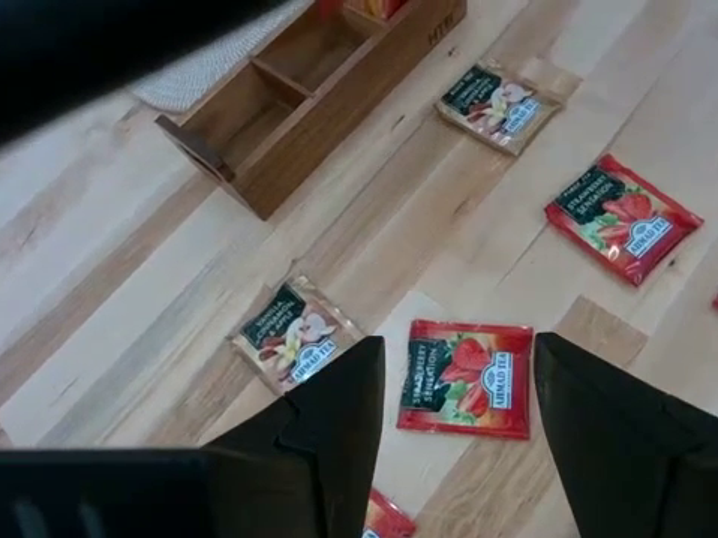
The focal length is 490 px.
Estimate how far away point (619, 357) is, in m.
0.282
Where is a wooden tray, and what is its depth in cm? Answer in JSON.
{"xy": [270, 150], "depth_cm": 31.9}
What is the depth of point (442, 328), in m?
0.302
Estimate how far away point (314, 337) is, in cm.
30.7
